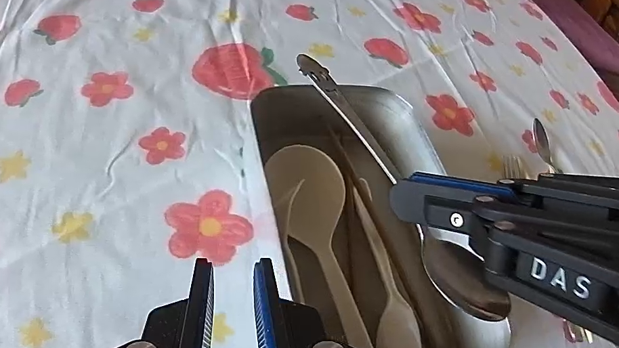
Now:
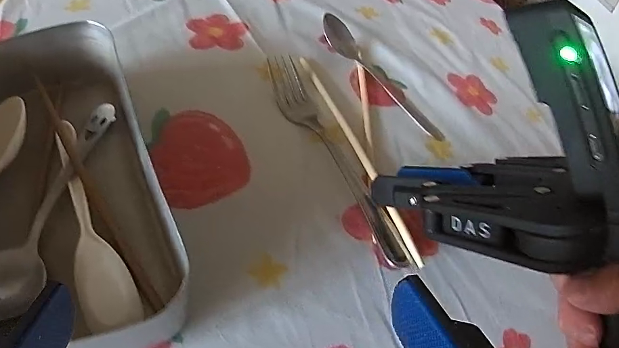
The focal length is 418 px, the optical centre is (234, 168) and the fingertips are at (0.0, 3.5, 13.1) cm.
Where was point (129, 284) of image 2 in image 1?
[425, 343]
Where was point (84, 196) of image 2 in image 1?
[387, 260]
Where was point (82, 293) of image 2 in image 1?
out of view
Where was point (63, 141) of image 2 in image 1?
[365, 200]
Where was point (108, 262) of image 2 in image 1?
[412, 325]
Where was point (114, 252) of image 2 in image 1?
[418, 315]
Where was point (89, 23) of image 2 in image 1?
[389, 92]
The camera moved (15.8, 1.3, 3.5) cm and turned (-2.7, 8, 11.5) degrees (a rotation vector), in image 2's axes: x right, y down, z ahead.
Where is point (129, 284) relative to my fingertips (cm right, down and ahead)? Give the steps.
In image 1: (425, 343)
Lens distortion: too large to triangulate
Depth by eye ≈ 20.3 cm
Right of the camera ≈ -5.4 cm
Down from the camera ≈ 5.9 cm
From the fingertips = (right, down, depth) - fingertips = (-5.4, 5.9, 20.3) - (0.0, 3.5, 13.1) = (-5.4, 2.4, 7.2) cm
If I closed now, would that point be between the fingertips? no
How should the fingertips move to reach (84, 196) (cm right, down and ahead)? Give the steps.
In image 1: (387, 260)
Lens distortion: too large to triangulate
Depth by eye ≈ 22.9 cm
Right of the camera ≈ -8.6 cm
Down from the camera ≈ 1.6 cm
From the fingertips = (right, down, depth) - fingertips = (-8.6, 1.6, 22.9) - (0.0, 3.5, 13.1) = (-8.6, -1.9, 9.8) cm
If I closed now, would that point be between the fingertips? no
